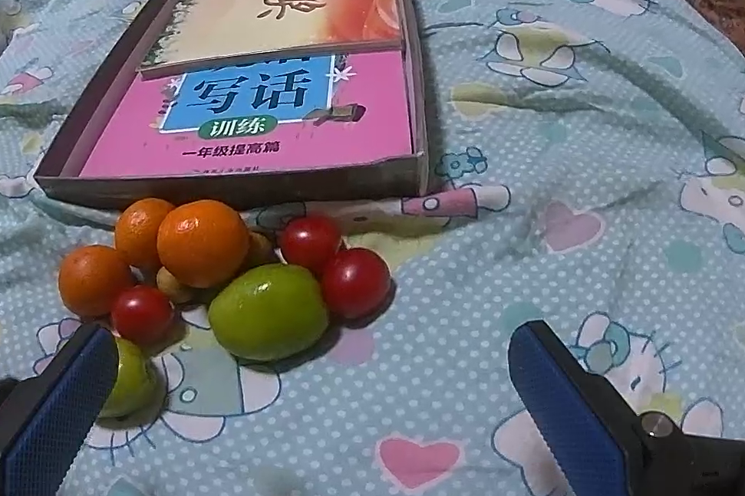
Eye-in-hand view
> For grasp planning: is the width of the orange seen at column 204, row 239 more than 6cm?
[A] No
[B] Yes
A
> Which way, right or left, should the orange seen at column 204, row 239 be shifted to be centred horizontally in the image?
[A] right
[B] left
A
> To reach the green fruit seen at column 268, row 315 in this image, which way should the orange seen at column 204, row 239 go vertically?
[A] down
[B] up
A
